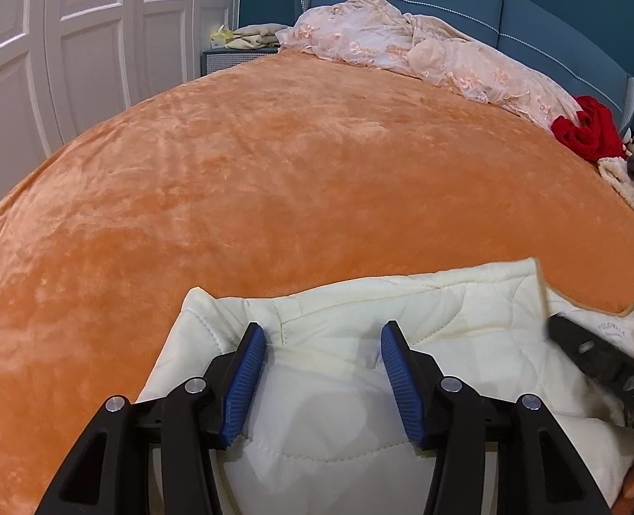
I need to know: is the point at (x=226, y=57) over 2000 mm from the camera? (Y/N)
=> N
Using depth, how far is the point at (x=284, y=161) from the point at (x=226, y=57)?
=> 1325 mm
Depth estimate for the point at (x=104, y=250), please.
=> 138 mm
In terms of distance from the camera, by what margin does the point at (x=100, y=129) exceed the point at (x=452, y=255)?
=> 102 mm
